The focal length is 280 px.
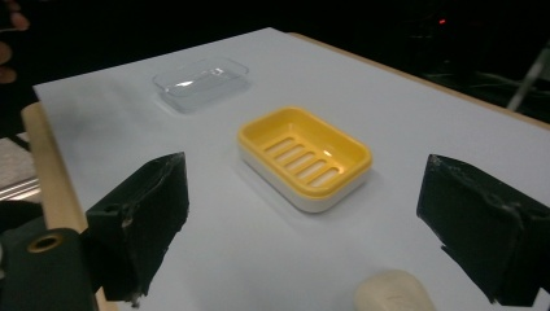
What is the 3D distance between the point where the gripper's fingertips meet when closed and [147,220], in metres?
0.061

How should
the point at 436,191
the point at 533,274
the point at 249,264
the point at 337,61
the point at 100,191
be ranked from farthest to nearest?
1. the point at 337,61
2. the point at 100,191
3. the point at 249,264
4. the point at 436,191
5. the point at 533,274

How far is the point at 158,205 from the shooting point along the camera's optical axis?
0.071 metres

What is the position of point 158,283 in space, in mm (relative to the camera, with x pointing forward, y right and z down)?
(217, -90, 99)

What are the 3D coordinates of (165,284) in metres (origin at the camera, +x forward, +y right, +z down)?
(0.217, -0.084, 0.100)

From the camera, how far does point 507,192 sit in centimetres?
6.6

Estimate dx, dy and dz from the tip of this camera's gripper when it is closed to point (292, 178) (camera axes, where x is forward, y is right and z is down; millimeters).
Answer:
(140, 7, 14)

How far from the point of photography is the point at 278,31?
0.681 m

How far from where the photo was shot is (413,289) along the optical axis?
7.48 inches

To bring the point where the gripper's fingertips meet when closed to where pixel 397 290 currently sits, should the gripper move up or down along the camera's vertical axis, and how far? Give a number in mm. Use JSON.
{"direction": "down", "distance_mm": 85}

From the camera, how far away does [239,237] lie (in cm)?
24.8

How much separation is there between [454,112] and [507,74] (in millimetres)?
1824

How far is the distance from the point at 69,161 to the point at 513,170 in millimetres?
504

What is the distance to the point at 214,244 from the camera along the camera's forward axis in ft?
0.796

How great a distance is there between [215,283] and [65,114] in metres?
0.355

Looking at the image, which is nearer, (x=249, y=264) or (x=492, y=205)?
(x=492, y=205)

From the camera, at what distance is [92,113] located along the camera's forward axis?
1.332 feet

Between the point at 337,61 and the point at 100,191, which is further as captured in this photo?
the point at 337,61

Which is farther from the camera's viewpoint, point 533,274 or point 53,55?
point 53,55

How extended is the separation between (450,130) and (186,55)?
1.609ft

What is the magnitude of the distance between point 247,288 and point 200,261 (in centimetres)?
4.6

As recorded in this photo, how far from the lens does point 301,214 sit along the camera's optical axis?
0.871 feet

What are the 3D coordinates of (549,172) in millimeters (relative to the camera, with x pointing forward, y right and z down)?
(306, 300, 19)

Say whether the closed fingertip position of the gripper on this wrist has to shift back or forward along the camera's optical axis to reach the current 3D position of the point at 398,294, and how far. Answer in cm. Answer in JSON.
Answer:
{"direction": "forward", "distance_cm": 7.3}

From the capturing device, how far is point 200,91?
0.452 metres

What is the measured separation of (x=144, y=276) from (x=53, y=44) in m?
0.686

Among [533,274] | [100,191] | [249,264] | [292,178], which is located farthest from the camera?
[100,191]
